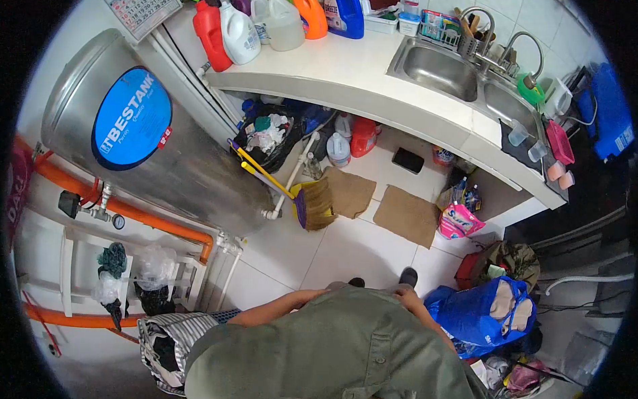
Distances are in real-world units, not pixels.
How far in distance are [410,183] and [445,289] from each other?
72.0cm

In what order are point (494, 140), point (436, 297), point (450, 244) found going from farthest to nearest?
point (450, 244) > point (436, 297) > point (494, 140)

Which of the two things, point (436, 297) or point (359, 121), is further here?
point (359, 121)

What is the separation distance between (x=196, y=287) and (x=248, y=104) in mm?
1183

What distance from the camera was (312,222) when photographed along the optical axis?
129.3 cm

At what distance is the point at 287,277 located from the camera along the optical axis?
124.2 cm

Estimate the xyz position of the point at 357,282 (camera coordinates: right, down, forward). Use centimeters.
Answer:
(22.6, 48.6, 114.4)

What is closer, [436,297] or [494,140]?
[494,140]

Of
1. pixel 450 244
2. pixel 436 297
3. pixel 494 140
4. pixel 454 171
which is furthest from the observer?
pixel 454 171

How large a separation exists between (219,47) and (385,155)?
121.6cm

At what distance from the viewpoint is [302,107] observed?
1089 millimetres

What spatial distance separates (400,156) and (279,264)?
1.09 metres

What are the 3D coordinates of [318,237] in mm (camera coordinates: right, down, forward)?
(-5, 235, 1288)

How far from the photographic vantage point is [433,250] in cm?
114.9

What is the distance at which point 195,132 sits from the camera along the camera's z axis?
680mm

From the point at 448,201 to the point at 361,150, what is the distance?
669 millimetres

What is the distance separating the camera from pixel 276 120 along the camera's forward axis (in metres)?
1.12

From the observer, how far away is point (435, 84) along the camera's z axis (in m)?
0.74

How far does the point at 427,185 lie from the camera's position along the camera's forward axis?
50.14 inches

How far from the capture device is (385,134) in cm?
137.6

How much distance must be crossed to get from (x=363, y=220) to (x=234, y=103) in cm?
107.0

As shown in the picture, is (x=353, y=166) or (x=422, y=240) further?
(x=353, y=166)

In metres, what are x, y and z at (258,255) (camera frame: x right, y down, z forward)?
(-0.407, 0.371, 1.313)
